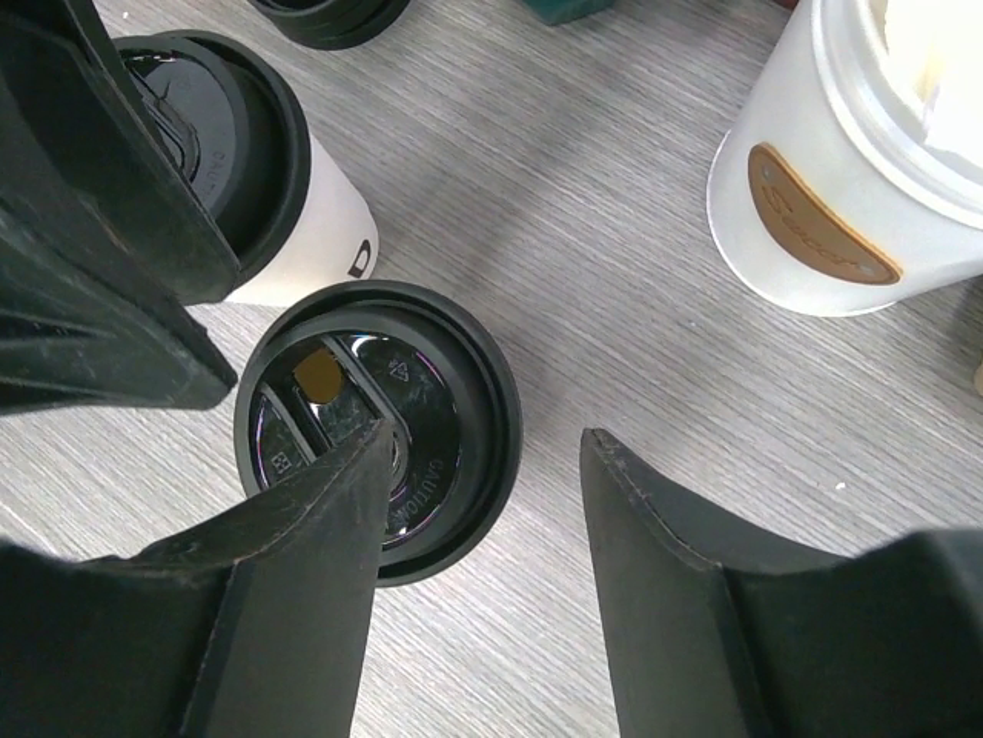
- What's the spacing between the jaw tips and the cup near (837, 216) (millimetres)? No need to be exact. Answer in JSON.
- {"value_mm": 117}
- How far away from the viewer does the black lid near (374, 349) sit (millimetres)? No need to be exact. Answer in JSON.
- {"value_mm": 161}
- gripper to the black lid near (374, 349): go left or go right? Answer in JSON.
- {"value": "left"}
